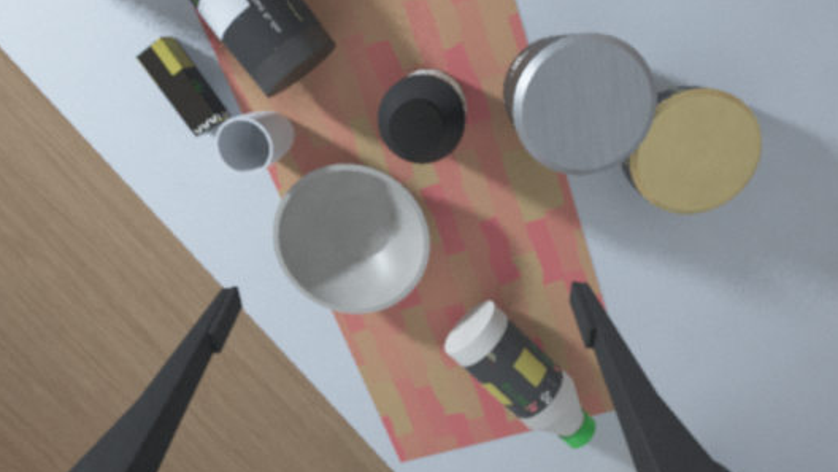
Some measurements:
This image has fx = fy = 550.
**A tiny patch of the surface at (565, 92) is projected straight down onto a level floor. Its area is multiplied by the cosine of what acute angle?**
0 degrees

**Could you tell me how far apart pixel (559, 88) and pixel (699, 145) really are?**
14 cm

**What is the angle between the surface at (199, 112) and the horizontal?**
0 degrees

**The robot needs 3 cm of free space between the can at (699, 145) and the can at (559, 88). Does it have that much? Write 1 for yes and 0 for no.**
0

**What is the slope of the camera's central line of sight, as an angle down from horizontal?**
70 degrees

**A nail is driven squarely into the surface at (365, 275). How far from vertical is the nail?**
44 degrees

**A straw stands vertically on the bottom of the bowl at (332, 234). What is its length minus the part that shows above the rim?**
3 cm

